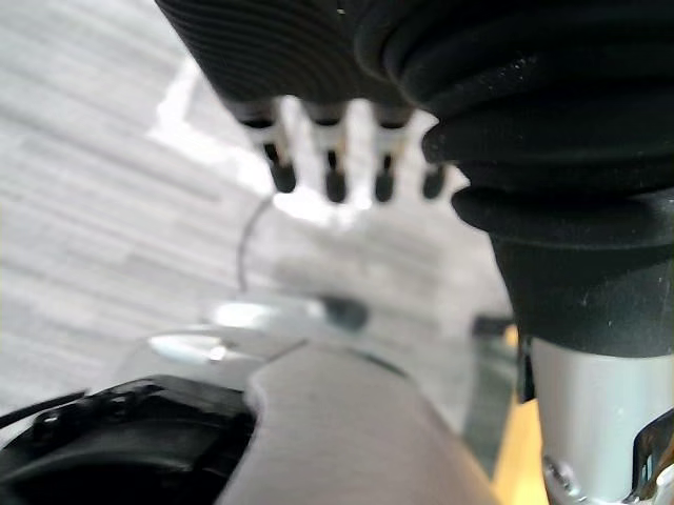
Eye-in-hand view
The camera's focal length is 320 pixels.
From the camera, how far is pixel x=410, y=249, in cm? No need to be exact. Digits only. 67
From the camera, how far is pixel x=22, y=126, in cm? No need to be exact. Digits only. 54
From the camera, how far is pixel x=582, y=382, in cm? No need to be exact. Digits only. 10
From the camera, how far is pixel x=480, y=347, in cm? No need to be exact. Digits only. 68
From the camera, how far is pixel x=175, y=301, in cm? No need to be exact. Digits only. 55
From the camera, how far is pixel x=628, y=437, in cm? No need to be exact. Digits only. 10
